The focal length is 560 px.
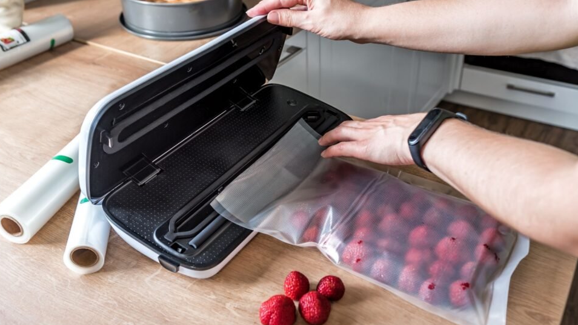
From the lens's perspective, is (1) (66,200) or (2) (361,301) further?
(1) (66,200)

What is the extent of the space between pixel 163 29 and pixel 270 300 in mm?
812

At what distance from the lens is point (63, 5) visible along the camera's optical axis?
1571mm

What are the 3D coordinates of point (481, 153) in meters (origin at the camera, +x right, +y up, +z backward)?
(0.25, 0.01, -0.72)

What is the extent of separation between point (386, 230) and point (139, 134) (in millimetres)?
407

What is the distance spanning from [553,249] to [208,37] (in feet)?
2.89

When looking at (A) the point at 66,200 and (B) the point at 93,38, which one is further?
(B) the point at 93,38

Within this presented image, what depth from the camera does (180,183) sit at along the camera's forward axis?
920 mm

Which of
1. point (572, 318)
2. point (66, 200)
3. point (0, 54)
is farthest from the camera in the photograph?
point (572, 318)

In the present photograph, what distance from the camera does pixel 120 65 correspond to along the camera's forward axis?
4.23 feet

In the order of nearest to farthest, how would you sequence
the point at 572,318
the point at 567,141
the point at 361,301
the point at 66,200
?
the point at 361,301
the point at 66,200
the point at 572,318
the point at 567,141

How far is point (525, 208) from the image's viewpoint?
2.11ft

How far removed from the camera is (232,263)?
841 mm

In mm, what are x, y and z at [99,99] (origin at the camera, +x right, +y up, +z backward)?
(-403, 134, -1184)

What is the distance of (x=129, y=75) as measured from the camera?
4.08 ft

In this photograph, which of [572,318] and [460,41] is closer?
[460,41]

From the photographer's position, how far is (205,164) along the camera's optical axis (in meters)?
0.96

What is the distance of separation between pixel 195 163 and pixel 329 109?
0.30 m

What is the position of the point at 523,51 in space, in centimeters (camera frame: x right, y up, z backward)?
(44, 21, -105)

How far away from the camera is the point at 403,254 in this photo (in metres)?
0.80

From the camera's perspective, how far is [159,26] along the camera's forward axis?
4.32 feet

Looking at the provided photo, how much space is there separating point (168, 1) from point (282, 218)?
707 millimetres

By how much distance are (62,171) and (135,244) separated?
210mm
